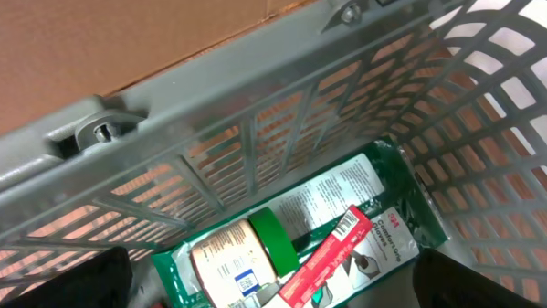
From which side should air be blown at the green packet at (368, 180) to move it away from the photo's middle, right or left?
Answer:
Left.
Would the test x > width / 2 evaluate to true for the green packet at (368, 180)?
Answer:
Yes.
